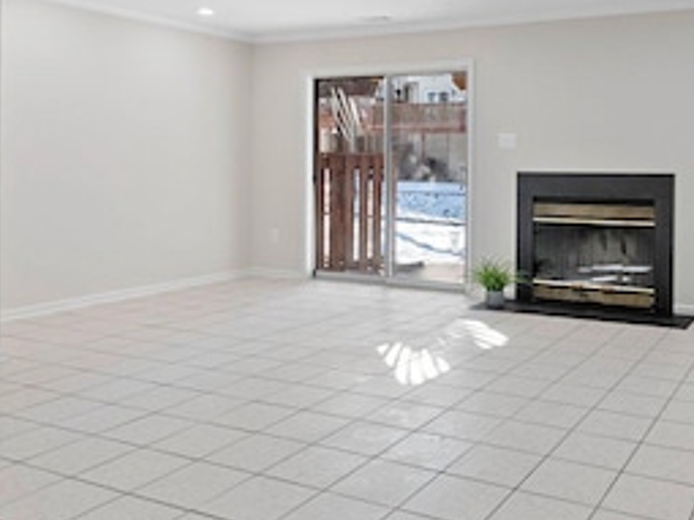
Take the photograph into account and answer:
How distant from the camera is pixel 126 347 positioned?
518 cm

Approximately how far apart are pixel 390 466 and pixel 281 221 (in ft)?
16.7

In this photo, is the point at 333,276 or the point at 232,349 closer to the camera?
the point at 232,349

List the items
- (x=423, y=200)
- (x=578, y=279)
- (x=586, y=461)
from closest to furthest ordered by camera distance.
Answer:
(x=586, y=461) < (x=578, y=279) < (x=423, y=200)

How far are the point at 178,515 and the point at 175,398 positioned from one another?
1335 mm

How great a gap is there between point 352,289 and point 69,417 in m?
3.54

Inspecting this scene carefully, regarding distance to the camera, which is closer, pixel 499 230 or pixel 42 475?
pixel 42 475

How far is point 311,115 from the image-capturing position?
750 cm

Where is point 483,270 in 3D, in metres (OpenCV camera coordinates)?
(1.22, 0.08, 6.09)

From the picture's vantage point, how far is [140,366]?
4694mm

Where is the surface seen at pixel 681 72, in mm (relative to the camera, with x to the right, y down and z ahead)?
(2655, -1490, 5043)

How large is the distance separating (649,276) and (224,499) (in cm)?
394

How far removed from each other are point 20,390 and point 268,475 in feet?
6.36

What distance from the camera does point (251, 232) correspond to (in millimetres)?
8097

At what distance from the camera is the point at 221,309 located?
6.35m

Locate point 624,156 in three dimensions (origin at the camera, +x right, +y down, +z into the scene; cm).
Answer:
(231, -86, 545)

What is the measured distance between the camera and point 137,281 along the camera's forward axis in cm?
699

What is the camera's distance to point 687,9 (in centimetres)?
495

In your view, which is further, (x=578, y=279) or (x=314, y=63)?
(x=314, y=63)

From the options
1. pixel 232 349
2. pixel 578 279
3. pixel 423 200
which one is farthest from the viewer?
pixel 423 200

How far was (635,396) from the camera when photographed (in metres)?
3.56

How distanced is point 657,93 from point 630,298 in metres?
1.70

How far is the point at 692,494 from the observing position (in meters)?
2.49
